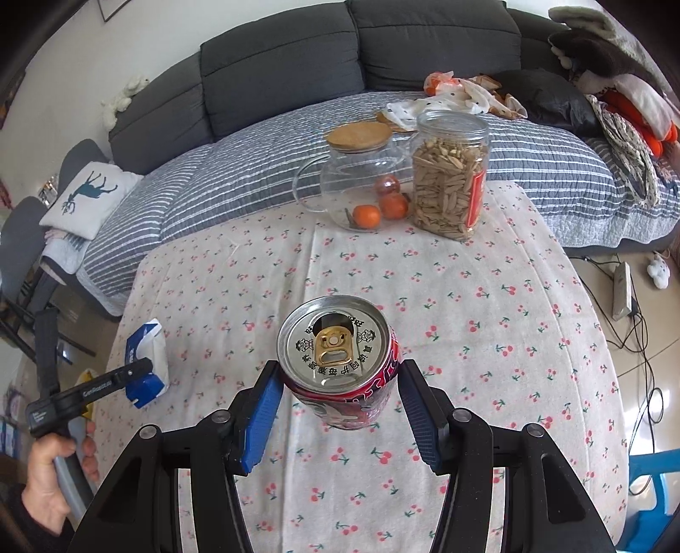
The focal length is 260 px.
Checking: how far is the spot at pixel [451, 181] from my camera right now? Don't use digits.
Ten inches.
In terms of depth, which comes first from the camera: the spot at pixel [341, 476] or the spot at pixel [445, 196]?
The spot at pixel [341, 476].
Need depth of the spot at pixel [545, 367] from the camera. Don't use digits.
Eight inches.
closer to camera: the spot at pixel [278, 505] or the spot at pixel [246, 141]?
The spot at pixel [278, 505].
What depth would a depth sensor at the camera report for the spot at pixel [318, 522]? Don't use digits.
Seven inches.
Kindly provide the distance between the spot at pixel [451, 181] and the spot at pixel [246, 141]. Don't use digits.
Twenty-five inches.
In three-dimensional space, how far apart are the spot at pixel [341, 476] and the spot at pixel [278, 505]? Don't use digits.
Three inches.
